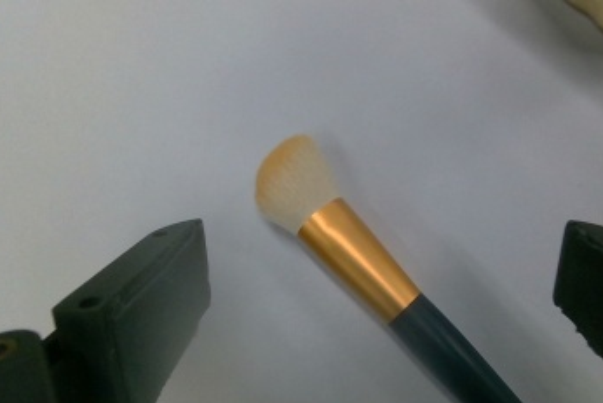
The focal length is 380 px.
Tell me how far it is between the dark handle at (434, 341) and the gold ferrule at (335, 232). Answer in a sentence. The gold ferrule at (335, 232) lies at a distance from the dark handle at (434, 341) of about 2.0 inches.
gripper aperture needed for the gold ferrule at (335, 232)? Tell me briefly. The gold ferrule at (335, 232) is approximately 0.8 inches in width.
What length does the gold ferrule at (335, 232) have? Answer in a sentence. The span of the gold ferrule at (335, 232) along its longest direction is 1.8 inches.
